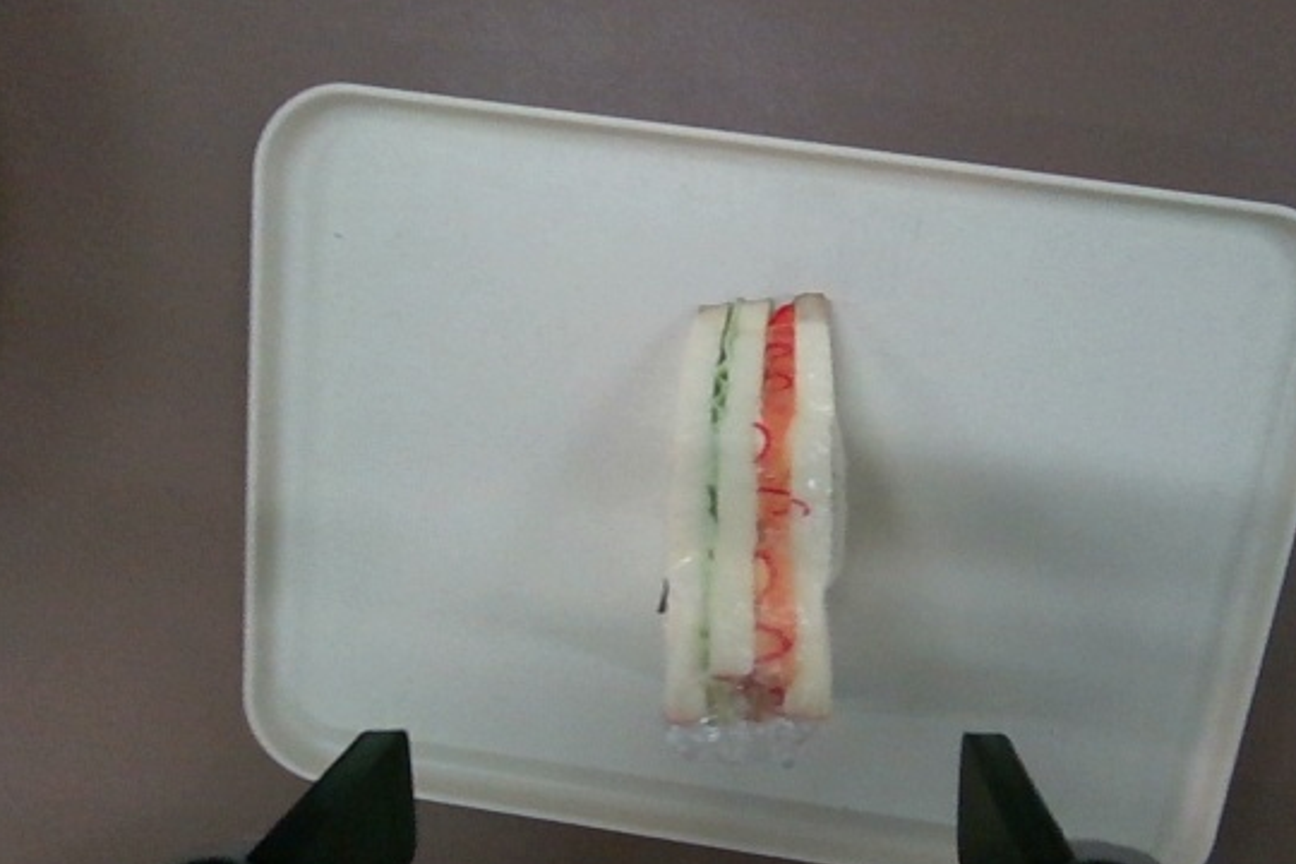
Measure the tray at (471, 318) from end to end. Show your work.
True span ≈ 38.7 cm
Endpoints: (248, 427), (1285, 567)
Apparent span = √((1285 − 248)² + (567 − 427)²) = 1046 px
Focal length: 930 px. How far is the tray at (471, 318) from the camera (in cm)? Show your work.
Distance = focal length × true span / apparent span = 930 × 38.7 / 1046 = 34.4 cm
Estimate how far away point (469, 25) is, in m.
0.319
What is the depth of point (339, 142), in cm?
32.9
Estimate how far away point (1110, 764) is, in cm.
35.3
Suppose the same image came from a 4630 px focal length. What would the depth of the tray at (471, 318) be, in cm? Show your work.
Distance = focal length × true span / apparent span = 4630 × 38.7 / 1046 = 171.3 cm
